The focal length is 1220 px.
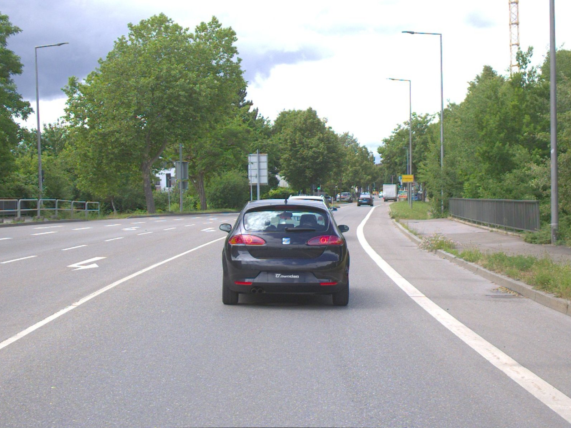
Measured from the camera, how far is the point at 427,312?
15.4 metres

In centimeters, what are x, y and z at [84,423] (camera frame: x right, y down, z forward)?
(-130, 134, 788)

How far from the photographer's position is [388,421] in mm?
8104

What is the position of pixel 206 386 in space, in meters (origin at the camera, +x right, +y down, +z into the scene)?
(-0.61, 1.33, 9.46)

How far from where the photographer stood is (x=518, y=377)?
10.0 m

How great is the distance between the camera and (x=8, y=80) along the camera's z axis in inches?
2258

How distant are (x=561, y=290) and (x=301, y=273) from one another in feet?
13.3

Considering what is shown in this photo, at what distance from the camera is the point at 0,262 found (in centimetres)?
2436

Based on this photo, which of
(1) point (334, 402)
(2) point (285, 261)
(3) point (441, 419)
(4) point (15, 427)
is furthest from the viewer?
(2) point (285, 261)

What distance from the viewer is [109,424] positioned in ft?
26.0

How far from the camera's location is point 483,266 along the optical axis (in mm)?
24406

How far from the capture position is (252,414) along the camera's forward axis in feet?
27.3

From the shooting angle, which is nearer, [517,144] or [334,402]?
[334,402]

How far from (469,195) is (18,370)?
49523 mm

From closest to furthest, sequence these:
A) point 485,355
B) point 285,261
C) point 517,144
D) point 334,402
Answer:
point 334,402 < point 485,355 < point 285,261 < point 517,144

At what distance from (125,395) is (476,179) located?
53.0m

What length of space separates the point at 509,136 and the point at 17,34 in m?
24.7

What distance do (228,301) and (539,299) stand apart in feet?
14.7

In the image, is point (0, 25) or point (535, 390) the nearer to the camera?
point (535, 390)

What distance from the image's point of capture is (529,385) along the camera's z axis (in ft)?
31.8

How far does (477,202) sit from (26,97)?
2551 centimetres

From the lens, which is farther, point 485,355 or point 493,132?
point 493,132

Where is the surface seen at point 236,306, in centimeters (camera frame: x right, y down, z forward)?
(-64, 119, 1596)
